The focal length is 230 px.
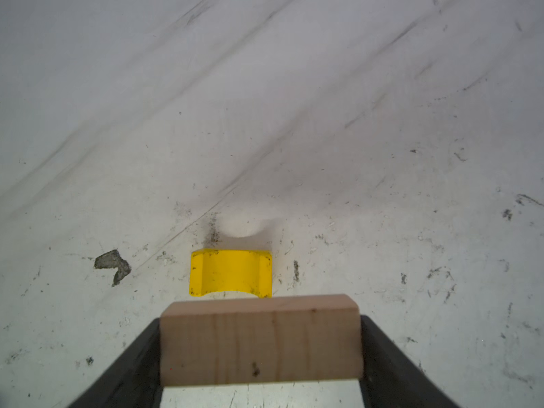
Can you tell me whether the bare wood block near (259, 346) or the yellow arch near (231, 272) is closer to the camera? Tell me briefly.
It looks like the bare wood block is nearer.

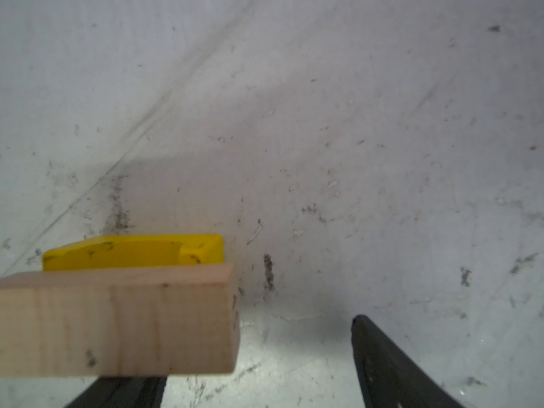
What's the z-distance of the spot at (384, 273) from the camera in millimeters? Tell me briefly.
The spot at (384, 273) sits about 104 mm away.

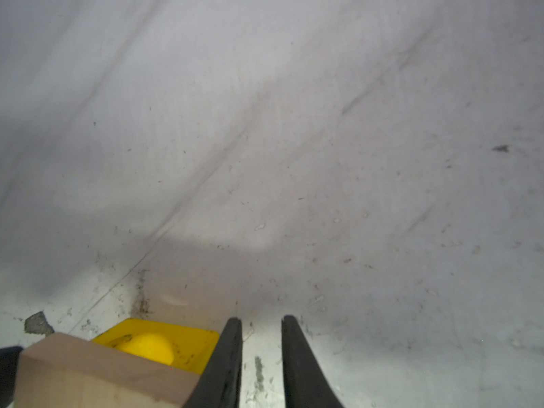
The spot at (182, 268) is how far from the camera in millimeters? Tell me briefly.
About 122 mm.

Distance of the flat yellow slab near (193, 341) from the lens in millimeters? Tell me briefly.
I'd estimate 110 mm.

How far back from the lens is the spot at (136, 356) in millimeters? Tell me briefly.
91 mm.

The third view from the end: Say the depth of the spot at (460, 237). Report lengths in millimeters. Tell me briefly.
Maybe 192 mm.

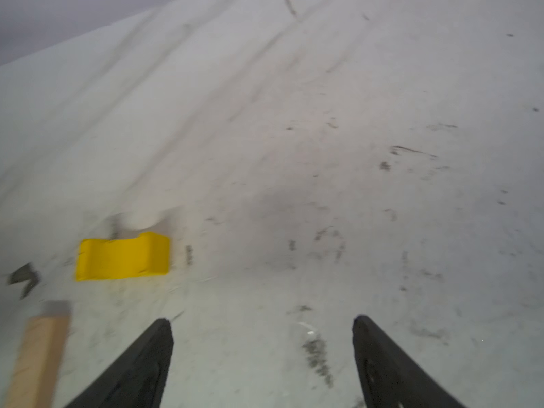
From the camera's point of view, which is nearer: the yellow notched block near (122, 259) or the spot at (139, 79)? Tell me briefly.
The yellow notched block near (122, 259), I think.

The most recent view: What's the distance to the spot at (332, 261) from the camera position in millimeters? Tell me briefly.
Its depth is about 175 mm.

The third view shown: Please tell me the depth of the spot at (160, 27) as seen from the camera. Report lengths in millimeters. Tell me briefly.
123 mm or so.

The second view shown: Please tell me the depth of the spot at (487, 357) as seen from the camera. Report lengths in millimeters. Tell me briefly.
106 mm from the camera.

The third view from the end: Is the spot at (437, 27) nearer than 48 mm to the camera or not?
No.

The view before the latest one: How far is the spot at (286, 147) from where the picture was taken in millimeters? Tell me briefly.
It's 108 mm away.

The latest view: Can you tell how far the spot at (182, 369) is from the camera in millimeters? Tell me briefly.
164 mm.

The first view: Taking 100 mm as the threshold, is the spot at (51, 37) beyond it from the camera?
Yes.

